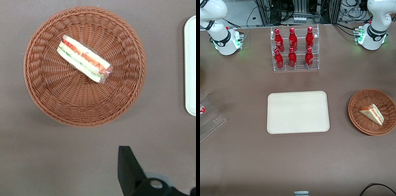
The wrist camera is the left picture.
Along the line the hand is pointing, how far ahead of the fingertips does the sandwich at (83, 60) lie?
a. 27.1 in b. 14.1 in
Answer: b
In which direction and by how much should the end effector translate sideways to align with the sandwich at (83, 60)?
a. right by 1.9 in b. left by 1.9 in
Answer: a
